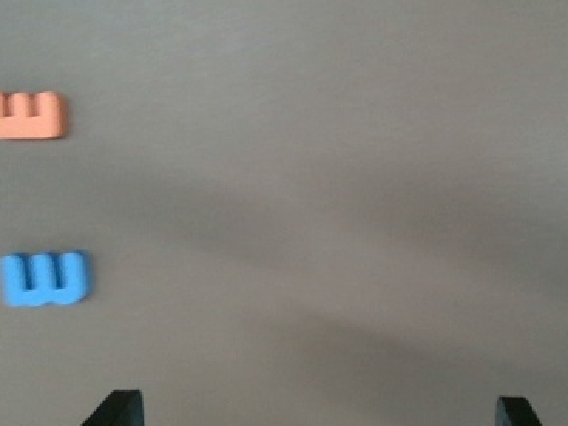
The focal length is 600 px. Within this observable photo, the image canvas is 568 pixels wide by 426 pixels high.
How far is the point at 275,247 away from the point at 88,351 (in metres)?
0.103

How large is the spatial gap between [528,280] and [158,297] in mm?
173

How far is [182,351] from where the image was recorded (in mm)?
292

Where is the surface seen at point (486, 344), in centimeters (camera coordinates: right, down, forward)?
(9.6, 6.2, 27.4)

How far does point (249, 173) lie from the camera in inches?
10.78

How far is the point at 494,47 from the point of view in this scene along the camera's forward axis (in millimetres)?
251

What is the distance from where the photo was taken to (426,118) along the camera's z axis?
0.853ft

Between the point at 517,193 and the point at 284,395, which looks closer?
the point at 517,193

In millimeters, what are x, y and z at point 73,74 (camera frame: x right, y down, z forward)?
(-92, -61, 276)

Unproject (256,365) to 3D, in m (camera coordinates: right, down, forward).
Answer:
(-0.012, 0.072, 0.289)

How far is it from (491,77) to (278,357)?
162 millimetres

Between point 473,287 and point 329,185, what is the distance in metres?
0.082

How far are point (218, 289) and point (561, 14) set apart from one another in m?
0.197

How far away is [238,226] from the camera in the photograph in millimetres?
279

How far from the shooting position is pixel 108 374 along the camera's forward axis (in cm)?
29.9

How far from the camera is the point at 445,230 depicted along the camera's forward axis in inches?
10.53

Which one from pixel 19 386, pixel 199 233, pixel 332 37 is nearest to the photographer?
pixel 332 37

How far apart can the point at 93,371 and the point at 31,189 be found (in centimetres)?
9.1

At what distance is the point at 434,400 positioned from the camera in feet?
0.925

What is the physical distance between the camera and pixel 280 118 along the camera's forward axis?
26.8 centimetres

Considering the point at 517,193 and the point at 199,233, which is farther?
the point at 199,233

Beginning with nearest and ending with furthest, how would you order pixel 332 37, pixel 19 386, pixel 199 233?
pixel 332 37 < pixel 199 233 < pixel 19 386

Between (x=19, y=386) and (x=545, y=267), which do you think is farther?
(x=19, y=386)
